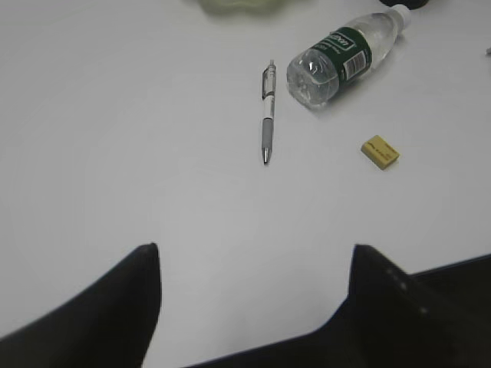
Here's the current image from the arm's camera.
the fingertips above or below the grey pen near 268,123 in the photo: Below
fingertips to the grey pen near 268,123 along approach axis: 0.302 metres
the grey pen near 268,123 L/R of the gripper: Right
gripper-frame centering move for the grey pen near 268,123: Right 0.020 metres and down 0.028 metres
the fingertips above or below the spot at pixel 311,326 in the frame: Above
